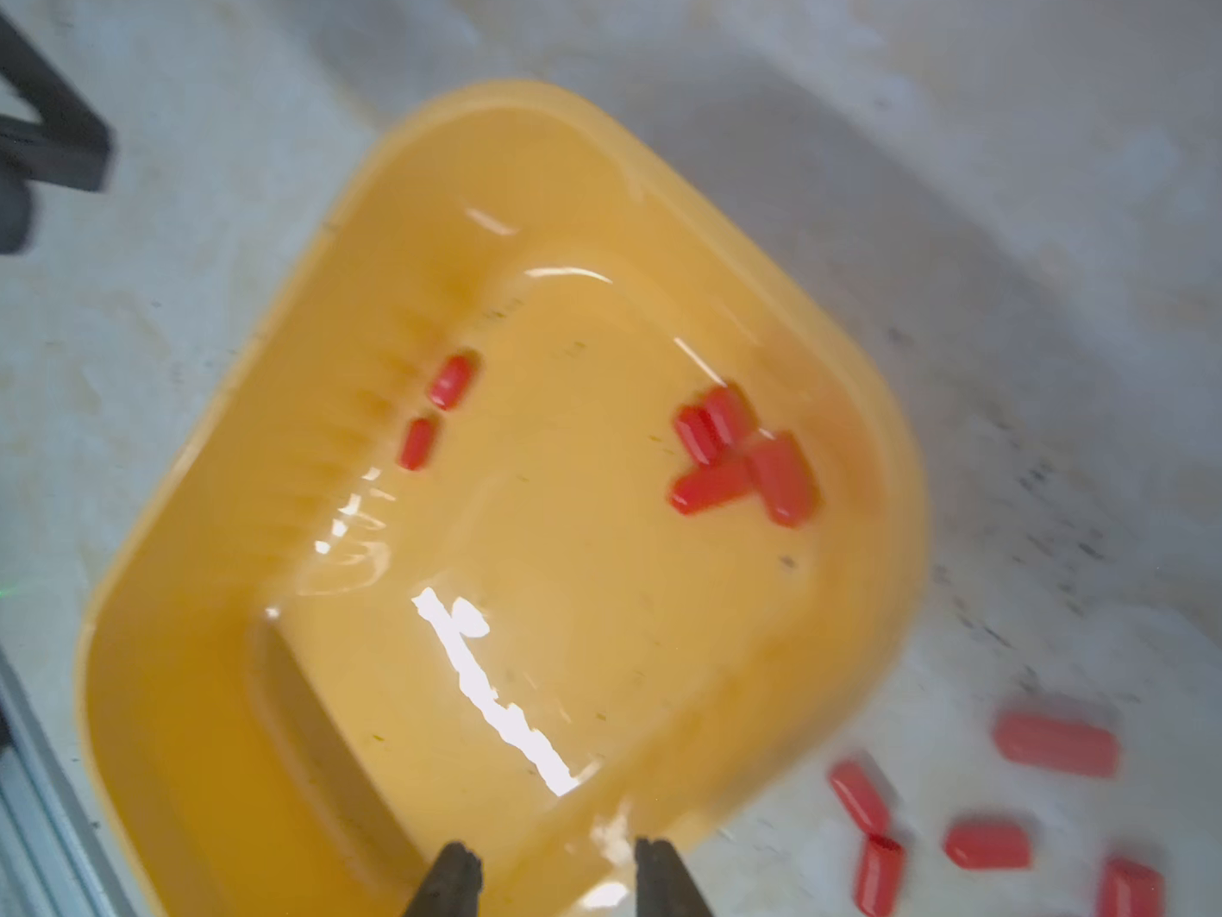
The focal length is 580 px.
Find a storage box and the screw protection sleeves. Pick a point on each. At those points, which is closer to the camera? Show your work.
Storage box: at (162, 734), depth ≈ 20.5 cm
Screw protection sleeves: at (1056, 741), depth ≈ 14.4 cm
Depths: 14.4 < 20.5
Answer: screw protection sleeves
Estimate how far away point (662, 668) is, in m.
0.184
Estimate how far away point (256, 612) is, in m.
0.242
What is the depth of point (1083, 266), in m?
0.145
